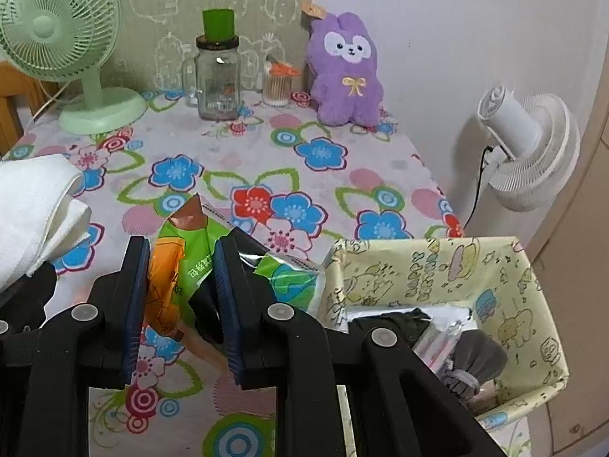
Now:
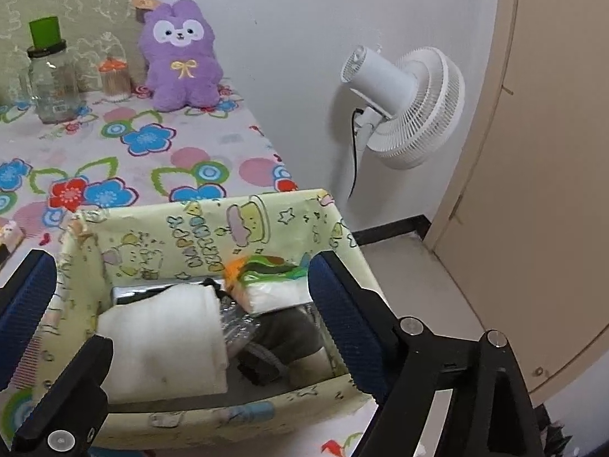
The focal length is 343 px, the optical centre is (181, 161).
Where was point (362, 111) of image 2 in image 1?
[491, 149]
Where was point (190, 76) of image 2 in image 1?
[359, 94]
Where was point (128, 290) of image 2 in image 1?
[343, 315]
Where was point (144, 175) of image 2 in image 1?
[328, 193]
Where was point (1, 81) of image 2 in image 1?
[148, 66]
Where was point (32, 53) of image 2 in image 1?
[203, 44]
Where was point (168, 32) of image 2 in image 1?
[339, 45]
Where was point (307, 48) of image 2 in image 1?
[449, 78]
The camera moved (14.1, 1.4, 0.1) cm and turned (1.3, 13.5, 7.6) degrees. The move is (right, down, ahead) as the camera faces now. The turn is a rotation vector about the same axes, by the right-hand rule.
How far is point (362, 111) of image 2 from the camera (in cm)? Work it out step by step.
Same point in image 1: (491, 149)
Lens distortion: too large to triangulate
Depth: about 65.4 cm
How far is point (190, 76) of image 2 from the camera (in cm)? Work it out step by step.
Same point in image 1: (359, 94)
Lens distortion: too large to triangulate
Depth: about 57.1 cm
